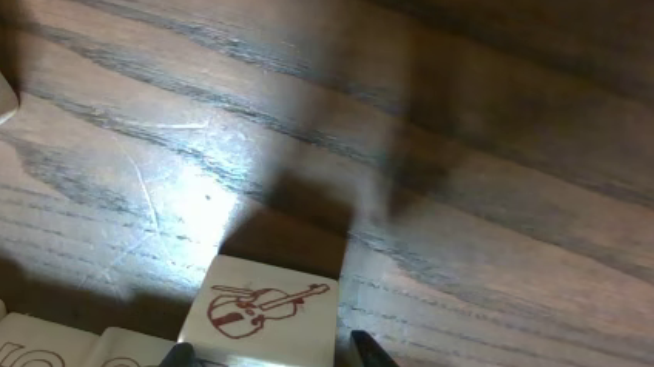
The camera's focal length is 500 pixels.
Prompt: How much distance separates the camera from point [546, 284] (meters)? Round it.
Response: Close to 0.12 m.

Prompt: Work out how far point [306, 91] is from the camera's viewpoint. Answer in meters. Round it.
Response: Approximately 0.10 m.

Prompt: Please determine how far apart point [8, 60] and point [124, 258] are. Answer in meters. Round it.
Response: It comes to 0.05 m.

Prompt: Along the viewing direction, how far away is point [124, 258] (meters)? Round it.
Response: Its depth is about 0.12 m.

